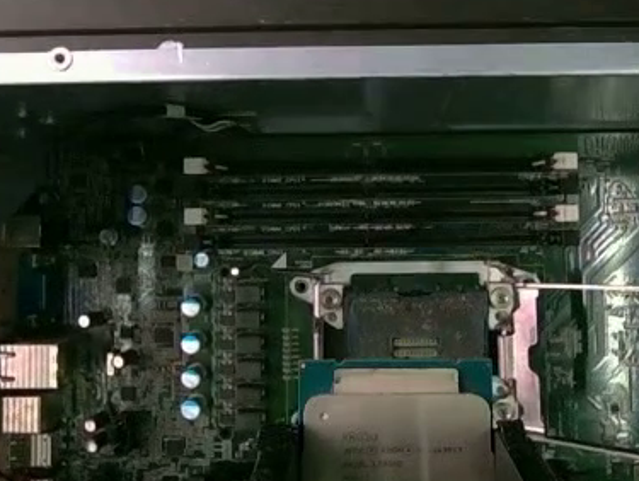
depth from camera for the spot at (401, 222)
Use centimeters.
28.0
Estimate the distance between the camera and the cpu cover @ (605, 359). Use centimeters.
27.6
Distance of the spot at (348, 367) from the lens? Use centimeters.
16.0
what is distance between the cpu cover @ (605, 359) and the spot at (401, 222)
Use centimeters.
10.1
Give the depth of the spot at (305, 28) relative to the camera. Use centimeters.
13.4
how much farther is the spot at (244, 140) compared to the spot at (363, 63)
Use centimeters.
15.1
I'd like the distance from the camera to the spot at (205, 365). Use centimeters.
28.9
